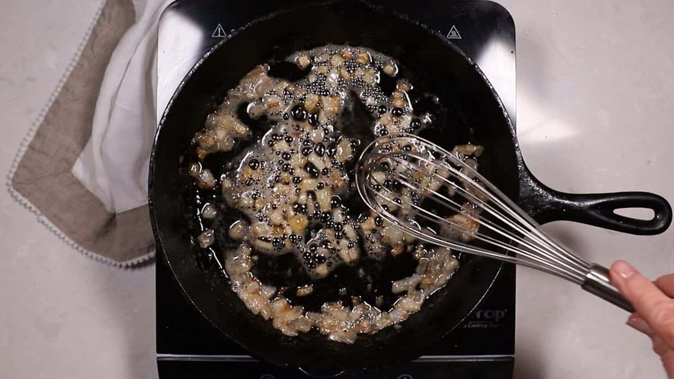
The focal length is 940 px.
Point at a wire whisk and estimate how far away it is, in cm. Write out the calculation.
Pixel: (465, 211)
Edges: (361, 154), (633, 308)
Size in pixels = √((633 - 361)² + (308 - 154)²) = 313 px
Real size ≈ 24.9 cm
Distance from the camera = focal length × real size / size in pixels = 940 × 24.9 / 313 = 74.8 cm
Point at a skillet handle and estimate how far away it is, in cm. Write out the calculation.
Pixel: (597, 209)
Edges: (522, 200), (671, 217)
Size in pixels = √((671 - 522)² + (217 - 200)²) = 150 px
Real size ≈ 11.1 cm
Distance from the camera = focal length × real size / size in pixels = 940 × 11.1 / 150 = 69.6 cm
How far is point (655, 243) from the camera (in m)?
0.827
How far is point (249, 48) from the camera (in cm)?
75.3
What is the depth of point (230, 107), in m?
0.772
